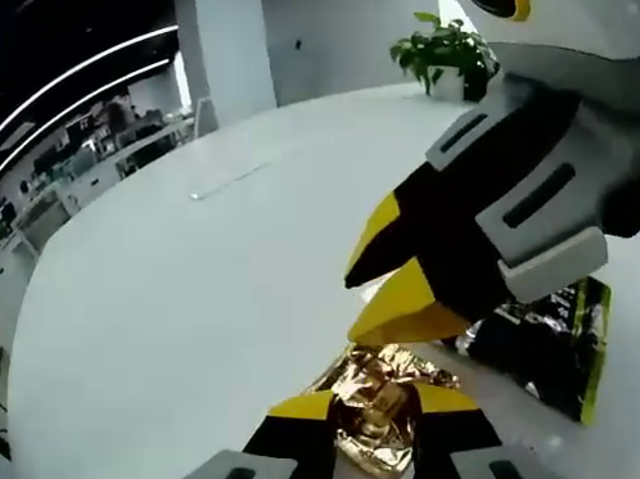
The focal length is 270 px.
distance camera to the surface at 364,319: 3.8 in
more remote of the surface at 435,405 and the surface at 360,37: the surface at 360,37
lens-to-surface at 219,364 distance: 5.7 in
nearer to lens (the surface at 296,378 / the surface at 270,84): the surface at 296,378
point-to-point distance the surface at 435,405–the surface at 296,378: 3.1 in
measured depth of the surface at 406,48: 29.7 in
